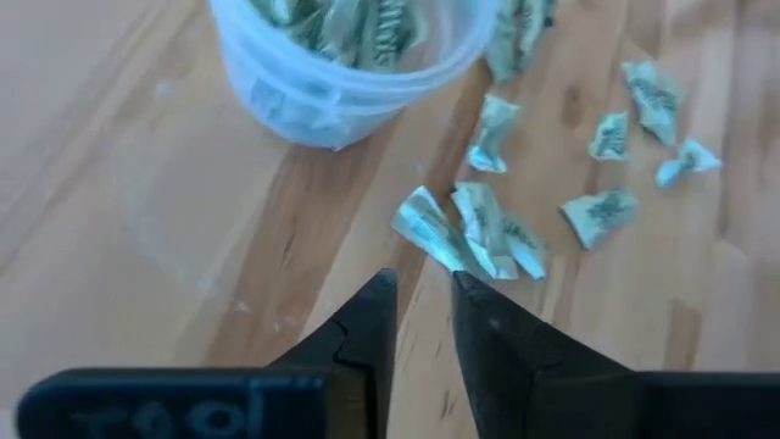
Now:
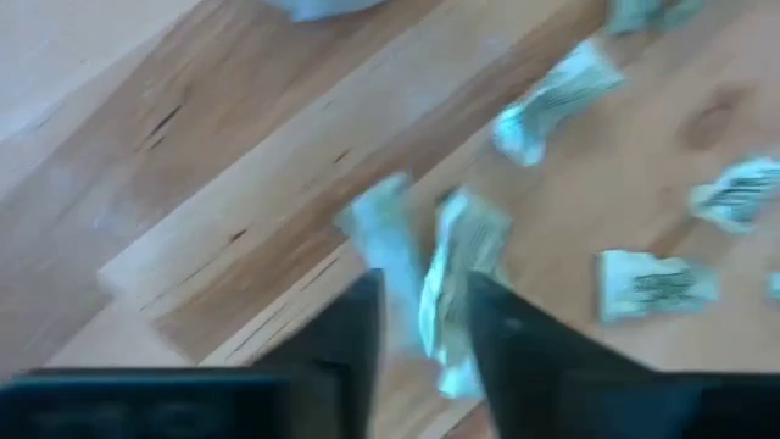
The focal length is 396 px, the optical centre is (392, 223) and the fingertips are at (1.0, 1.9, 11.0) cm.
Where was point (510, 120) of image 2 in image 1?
[476, 153]
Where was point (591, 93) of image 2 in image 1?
[508, 121]
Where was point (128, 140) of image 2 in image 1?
[272, 267]
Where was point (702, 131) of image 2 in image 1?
[572, 114]
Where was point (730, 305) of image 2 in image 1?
[647, 204]
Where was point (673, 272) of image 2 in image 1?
[604, 199]
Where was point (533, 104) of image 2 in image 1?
[484, 139]
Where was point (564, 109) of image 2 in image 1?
[499, 135]
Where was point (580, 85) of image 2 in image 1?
[501, 119]
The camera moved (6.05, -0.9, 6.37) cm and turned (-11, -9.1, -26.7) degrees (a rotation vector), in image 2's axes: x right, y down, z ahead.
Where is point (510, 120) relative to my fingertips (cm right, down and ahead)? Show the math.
Same point in image 1: (476, 153)
Lens distortion: small
Without the rotation = (476, 153) rotated by (11, 9.1, 26.7) degrees = (592, 134)
Disparity in x = 592 − 510 = 82 px
Pixels from centre = 592 − 392 = 200 px
Depth = (focal length × move right − pixels from centre × move ahead) / disparity = (396 × 6.05 − 200 × 6.37) / 82 = (2395.8 − 1274) / 82 = 1121.8 / 82 = 13.7 cm
Right of the camera = (x − centre x) × depth / focal length = (510 − 392) × 13.7 / 396 = 4.1 cm
Down from the camera = (y − centre y) × depth / focal length = (120 − 223) × 13.7 / 396 = -3.6 cm
From the fingertips = (right, down, depth) − fingertips = (4.1, -3.6, 13.7) − (1.0, 1.9, 11.0) = (3.1, -5.5, 2.7) cm
Between the fingers? no
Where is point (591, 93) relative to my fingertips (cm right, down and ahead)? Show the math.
Same point in image 1: (508, 121)
Lens distortion: small
Without the rotation = (508, 121) rotated by (11, 9.1, 26.7) degrees = (645, 116)
Disparity in x = 645 − 591 = 54 px
Pixels from centre = 645 − 392 = 253 px
Depth = (focal length × move right − pixels from centre × move ahead) / disparity = (396 × 6.05 − 253 × 6.37) / 54 = (2395.8 − 1611.61) / 54 = 784.19 / 54 = 14.5 cm
Right of the camera = (x − centre x) × depth / focal length = (591 − 392) × 14.5 / 396 = 7.3 cm
Down from the camera = (y − centre y) × depth / focal length = (93 − 223) × 14.5 / 396 = -4.8 cm
From the fingertips = (right, down, depth) − fingertips = (7.3, -4.8, 14.5) − (1.0, 1.9, 11.0) = (6.3, -6.7, 3.5) cm
Between the fingers? no
